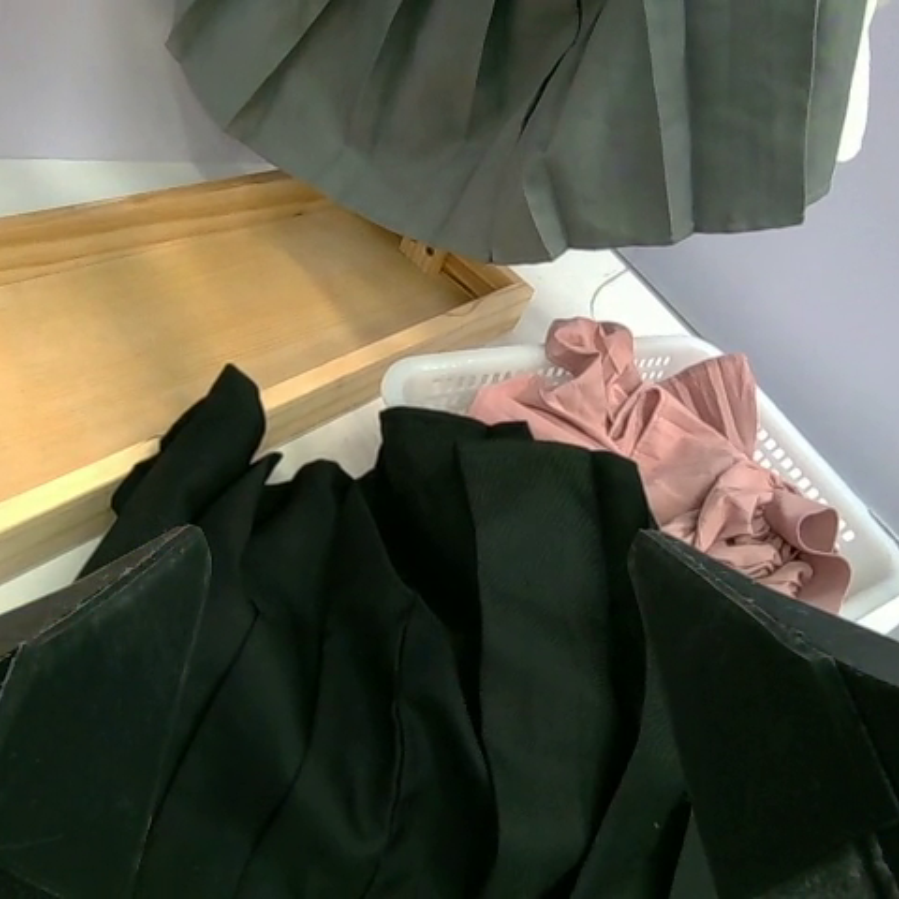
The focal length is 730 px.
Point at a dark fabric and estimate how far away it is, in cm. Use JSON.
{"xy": [495, 130], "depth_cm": 53.1}
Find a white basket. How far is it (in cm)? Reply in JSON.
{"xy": [444, 383], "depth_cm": 50.1}
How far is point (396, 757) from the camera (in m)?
0.333
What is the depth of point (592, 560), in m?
0.377
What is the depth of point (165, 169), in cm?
70.4
